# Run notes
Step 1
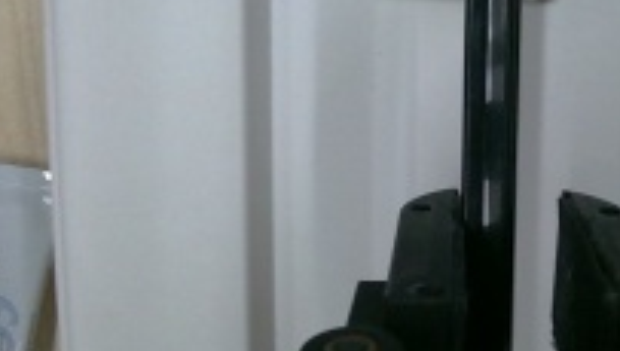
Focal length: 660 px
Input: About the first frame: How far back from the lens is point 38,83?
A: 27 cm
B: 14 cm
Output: A
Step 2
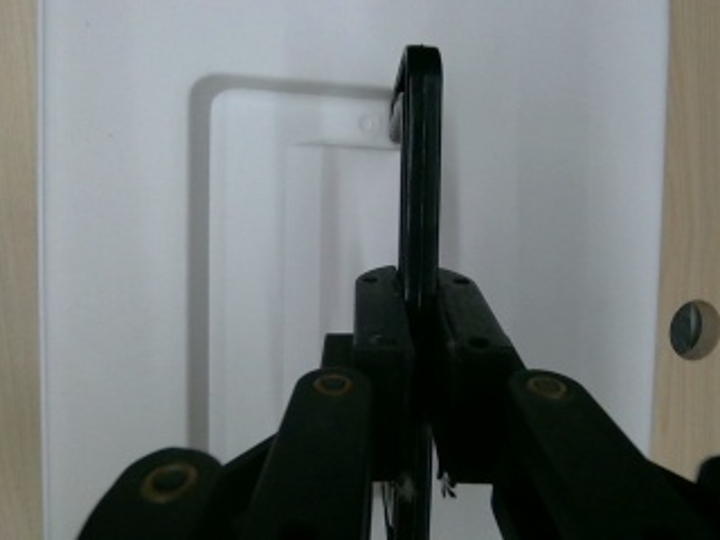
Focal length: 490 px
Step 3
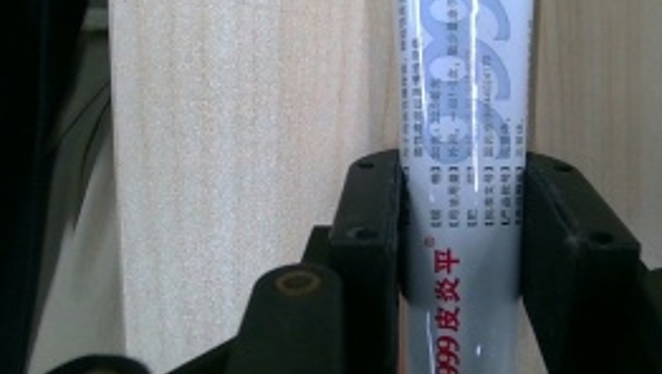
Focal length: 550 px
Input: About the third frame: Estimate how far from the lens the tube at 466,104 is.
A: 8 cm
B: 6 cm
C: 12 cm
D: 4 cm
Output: A
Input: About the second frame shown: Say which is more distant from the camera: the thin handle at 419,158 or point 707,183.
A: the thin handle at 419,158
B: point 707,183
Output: B
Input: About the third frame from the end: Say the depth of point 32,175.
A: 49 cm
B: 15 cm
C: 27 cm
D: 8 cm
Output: C
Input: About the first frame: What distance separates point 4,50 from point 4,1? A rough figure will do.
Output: 2 cm.
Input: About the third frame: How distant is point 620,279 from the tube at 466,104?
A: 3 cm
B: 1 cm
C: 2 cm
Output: A
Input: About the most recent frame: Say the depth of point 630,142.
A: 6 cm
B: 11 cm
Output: B
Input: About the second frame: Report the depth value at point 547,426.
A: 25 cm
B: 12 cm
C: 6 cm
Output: C
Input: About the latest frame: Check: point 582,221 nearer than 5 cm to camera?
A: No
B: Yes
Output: A
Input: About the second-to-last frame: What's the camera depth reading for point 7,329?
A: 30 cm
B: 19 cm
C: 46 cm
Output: A
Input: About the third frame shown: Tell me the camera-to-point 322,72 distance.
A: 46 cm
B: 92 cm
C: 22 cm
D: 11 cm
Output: D
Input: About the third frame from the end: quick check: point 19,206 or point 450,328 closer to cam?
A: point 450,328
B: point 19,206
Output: A
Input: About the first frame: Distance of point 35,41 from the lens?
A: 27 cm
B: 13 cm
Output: A
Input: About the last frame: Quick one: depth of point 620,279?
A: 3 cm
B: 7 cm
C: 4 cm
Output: B
